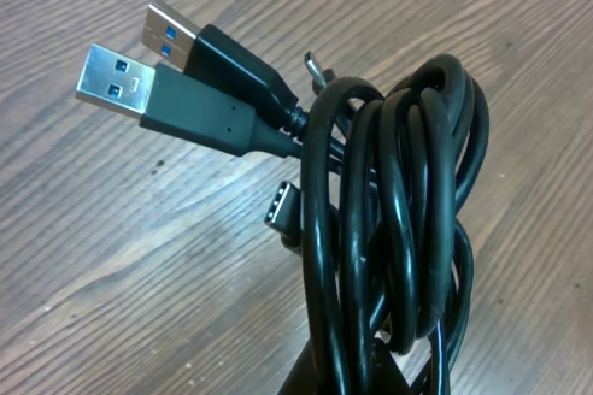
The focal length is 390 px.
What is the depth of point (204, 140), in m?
0.095
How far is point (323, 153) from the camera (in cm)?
7.7
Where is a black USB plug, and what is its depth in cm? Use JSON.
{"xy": [180, 108], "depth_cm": 9.0}
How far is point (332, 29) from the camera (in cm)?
32.1
